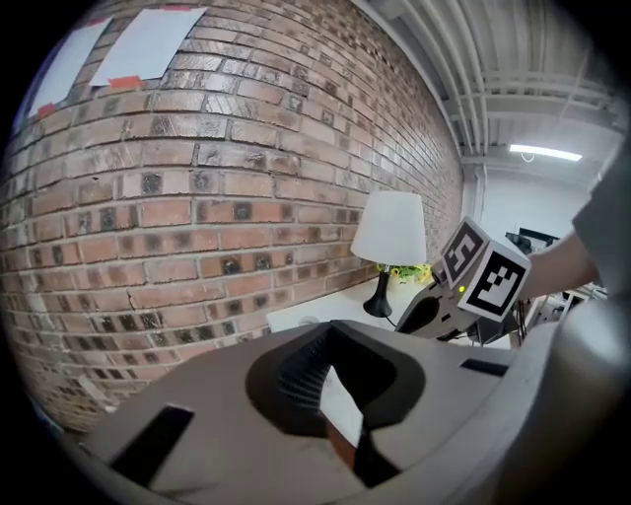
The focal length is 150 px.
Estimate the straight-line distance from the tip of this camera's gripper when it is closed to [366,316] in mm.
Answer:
363

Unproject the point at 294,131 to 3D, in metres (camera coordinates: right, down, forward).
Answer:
(-0.082, -0.298, 0.320)

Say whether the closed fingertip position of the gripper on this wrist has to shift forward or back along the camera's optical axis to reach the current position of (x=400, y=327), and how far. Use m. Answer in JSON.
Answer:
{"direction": "forward", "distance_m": 0.082}

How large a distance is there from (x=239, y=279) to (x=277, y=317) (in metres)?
0.15

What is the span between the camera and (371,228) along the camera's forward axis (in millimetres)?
346

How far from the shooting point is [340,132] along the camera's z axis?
0.40 meters

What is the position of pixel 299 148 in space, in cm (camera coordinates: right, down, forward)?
(-7.0, -25.9, 34.1)

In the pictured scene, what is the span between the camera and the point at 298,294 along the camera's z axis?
451mm

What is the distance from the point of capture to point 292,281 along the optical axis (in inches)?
16.85

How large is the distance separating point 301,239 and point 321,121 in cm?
35.0

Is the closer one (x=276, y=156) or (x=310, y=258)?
(x=276, y=156)

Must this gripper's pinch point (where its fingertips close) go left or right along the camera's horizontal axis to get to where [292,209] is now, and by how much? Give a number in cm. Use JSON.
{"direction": "left", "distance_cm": 9.6}

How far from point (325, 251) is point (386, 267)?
0.644ft

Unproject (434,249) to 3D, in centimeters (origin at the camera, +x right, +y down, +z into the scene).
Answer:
(112.9, 1.2, 136.1)

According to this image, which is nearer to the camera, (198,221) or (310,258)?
(198,221)

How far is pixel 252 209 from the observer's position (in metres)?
0.32

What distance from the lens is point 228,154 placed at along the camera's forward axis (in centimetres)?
25.1

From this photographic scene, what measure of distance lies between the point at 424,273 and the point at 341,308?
372mm

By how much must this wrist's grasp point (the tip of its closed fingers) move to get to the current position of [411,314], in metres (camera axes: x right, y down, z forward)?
(0.120, 0.046, 0.085)

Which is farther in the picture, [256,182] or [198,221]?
[256,182]

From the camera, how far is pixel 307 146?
352 mm

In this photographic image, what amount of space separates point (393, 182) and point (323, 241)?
18.34 inches

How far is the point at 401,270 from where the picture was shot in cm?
51.0

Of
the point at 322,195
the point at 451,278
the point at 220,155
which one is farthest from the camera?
the point at 322,195

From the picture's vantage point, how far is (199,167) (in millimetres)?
224

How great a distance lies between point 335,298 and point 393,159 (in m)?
0.66

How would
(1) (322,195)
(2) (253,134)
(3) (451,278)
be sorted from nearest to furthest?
(3) (451,278) → (2) (253,134) → (1) (322,195)
